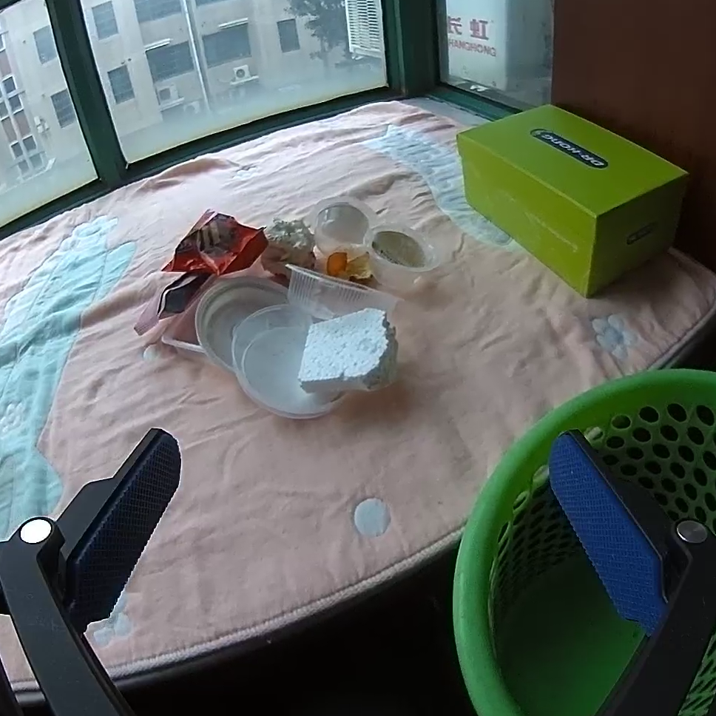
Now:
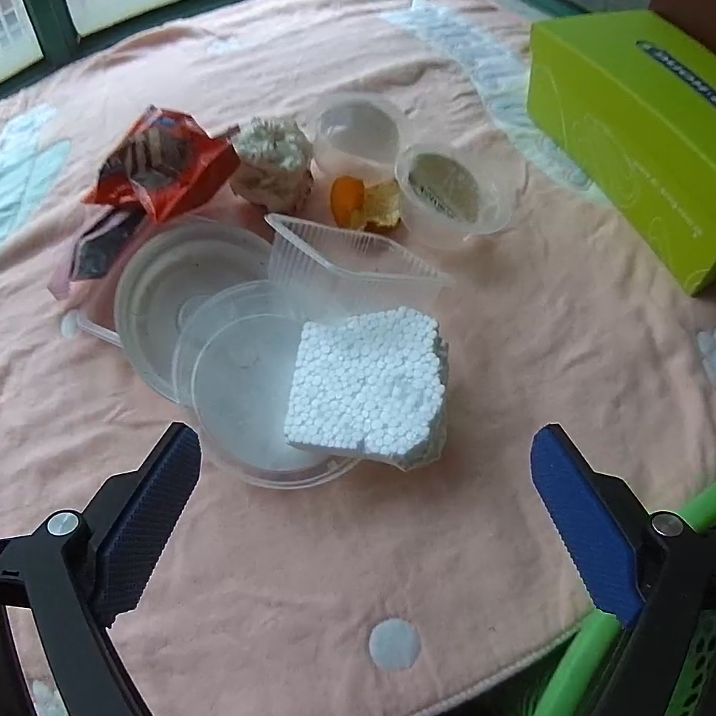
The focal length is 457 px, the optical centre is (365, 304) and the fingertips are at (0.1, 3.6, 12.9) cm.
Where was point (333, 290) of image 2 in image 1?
[324, 302]
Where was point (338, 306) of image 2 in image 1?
[328, 311]
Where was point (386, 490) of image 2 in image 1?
[364, 421]
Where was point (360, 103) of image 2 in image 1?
[343, 204]
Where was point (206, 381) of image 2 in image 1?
[251, 363]
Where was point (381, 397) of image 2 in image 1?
[353, 351]
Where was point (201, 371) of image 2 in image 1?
[247, 358]
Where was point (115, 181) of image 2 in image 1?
[187, 256]
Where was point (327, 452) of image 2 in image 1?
[324, 388]
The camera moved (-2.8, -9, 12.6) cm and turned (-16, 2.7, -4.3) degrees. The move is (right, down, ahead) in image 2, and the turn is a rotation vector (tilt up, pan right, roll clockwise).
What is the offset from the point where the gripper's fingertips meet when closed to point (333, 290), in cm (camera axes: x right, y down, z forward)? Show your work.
Match in image 1: (324, 302)
Lens distortion: small
With the camera's turn undone = (324, 302) rotated by (16, -2.7, 4.3) degrees = (305, 166)
Disparity in y = 166 - 290 = -124 px
Pixels from centre = 166 - 304 = -138 px
Depth = (focal length × move down - pixels from centre × move ahead) / disparity = (457 × (-9) - (-138) × 12.6) / (-124) = (-4113 - (-1738.8)) / (-124) = -2374.2 / (-124) = 19.1 cm
Right of the camera = (x - centre x) × depth / focal length = (333 - 365) × 19.1 / 457 = -1.3 cm
Down from the camera = (y - centre y) × depth / focal length = (290 - 304) × 19.1 / 457 = -0.6 cm
From the fingertips = (right, down, depth) - fingertips = (-1.3, -0.6, 19.1) - (0.1, 3.6, 12.9) = (-1.4, -4.2, 6.2) cm
If I closed now, would that point be between the fingertips? no
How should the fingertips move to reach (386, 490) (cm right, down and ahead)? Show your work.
Match in image 1: (364, 421)
Lens distortion: small
With the camera's turn undone = (364, 421) rotated by (16, -2.7, 4.3) degrees = (339, 290)
Disparity in y = 290 - 490 = -200 px
Pixels from centre = 290 - 304 = -14 px
Depth = (focal length × move down - pixels from centre × move ahead) / disparity = (457 × (-9) - (-14) × 12.6) / (-200) = (-4113 - (-176.4)) / (-200) = -3936.6 / (-200) = 19.7 cm
Right of the camera ≈ 1.0 cm
Down from the camera ≈ 8.5 cm
From the fingertips = (right, down, depth) - fingertips = (1.0, 8.5, 19.7) - (0.1, 3.6, 12.9) = (0.9, 4.9, 6.8) cm
If I closed now, would that point be between the fingertips? no
